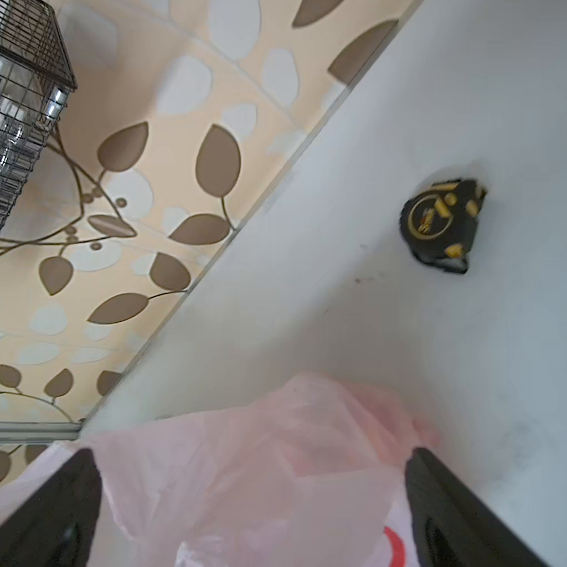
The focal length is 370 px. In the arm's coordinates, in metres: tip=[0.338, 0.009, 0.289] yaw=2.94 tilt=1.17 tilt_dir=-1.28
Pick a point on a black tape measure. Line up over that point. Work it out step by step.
Black tape measure: pixel (442, 225)
Where the gripper would land: (544, 463)
Offset right in the picture ≈ -0.013 m
Offset up in the picture ≈ 0.173 m
Picture right, in the arm's axes = (cos(yaw), sin(yaw)) = (cos(2.94), sin(2.94)) = (-0.980, 0.200)
Picture up, in the arm's axes = (-sin(yaw), cos(yaw)) = (-0.200, -0.980)
Move = offset right × picture right + offset up × picture up = -0.013 × (-0.980, 0.200) + 0.173 × (-0.200, -0.980) = (-0.022, -0.172) m
New position = tip + move = (0.338, 0.009) + (-0.022, -0.172) = (0.316, -0.163) m
Distance to move = √((-0.022)² + (-0.172)²) = 0.173 m
Lined up to begin with (within 0.02 m)? 0.173 ≥ 0.02, so no
